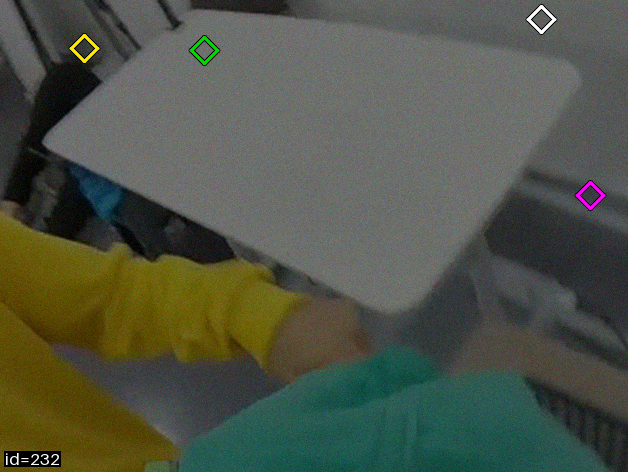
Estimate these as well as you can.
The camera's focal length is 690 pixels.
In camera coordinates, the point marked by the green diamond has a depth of 1.7 m.
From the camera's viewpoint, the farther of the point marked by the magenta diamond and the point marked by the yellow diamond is the point marked by the yellow diamond.
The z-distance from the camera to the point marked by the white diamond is 1.7 m.
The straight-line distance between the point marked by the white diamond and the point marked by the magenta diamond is 0.6 m.
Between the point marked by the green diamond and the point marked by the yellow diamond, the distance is 2.1 m.
